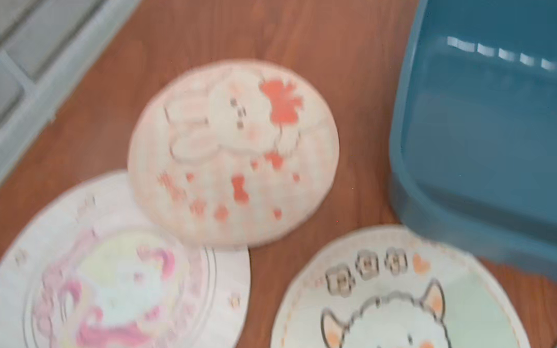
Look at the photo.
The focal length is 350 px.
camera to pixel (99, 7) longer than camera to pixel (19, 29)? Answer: yes
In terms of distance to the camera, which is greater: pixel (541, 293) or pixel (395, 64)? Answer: pixel (395, 64)
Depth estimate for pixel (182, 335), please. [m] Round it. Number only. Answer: 0.25
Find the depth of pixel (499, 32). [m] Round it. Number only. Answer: 0.34
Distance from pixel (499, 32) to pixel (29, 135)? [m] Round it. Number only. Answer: 0.47
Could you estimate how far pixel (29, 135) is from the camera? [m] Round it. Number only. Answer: 0.35
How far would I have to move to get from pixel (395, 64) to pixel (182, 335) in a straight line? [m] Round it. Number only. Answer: 0.31
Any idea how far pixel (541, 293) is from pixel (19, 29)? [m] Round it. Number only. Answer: 0.48
